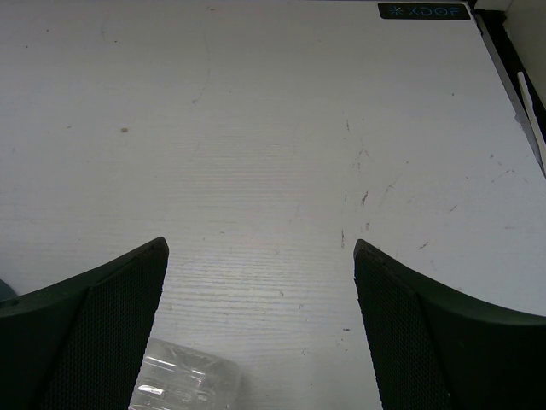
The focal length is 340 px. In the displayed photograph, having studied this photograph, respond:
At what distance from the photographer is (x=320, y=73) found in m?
0.357

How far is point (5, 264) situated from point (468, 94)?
0.451 metres

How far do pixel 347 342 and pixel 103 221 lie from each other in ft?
0.698

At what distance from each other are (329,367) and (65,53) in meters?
0.420

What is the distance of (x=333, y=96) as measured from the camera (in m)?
0.341

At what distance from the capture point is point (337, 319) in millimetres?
238

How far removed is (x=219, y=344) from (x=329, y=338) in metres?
0.076

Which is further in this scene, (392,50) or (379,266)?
(392,50)

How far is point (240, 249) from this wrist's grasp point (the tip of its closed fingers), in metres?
0.116

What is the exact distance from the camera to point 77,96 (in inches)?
13.44

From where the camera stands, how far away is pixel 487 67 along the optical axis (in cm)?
36.4

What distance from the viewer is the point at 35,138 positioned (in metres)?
0.315

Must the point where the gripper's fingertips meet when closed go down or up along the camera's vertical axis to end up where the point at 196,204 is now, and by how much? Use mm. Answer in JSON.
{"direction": "up", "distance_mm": 21}

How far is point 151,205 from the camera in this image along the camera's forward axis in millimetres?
281

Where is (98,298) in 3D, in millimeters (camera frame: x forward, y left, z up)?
(91, 48, -24)

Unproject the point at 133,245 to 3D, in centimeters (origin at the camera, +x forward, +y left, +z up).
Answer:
(26.4, 11.1, -2.8)

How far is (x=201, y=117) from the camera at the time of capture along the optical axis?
1.076 feet

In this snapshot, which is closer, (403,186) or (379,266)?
(379,266)

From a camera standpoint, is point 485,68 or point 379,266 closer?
point 379,266

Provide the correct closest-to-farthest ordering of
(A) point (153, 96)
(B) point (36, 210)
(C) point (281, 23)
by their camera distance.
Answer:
(B) point (36, 210) → (A) point (153, 96) → (C) point (281, 23)

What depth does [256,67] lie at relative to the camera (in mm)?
361

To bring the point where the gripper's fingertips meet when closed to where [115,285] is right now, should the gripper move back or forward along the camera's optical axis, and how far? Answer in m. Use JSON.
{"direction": "back", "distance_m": 0.048}

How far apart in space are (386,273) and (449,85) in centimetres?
32.4

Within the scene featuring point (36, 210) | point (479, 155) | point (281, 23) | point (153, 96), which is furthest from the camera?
point (281, 23)

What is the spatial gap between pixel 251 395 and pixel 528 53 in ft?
1.653

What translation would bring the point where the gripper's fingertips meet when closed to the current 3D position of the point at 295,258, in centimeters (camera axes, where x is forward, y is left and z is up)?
(11.0, -2.4, -2.1)

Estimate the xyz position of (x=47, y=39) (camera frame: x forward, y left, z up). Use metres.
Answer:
(0.384, 0.263, 0.198)
